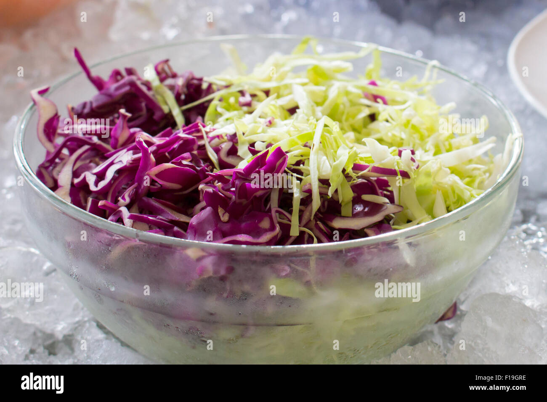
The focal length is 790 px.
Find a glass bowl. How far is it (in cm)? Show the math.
Pixel: (267, 280)
Edges: (41, 250), (500, 238)
Size in pixels = √((500 − 41)² + (250 − 238)²) = 459 px
Physical size ≈ 20.7 cm
Distance from the camera = focal length × physical size ÷ size in pixels = 790 × 20.7 ÷ 459 = 35.6 cm
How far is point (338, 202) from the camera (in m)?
0.370
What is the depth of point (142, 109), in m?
0.457
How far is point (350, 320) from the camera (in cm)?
35.4
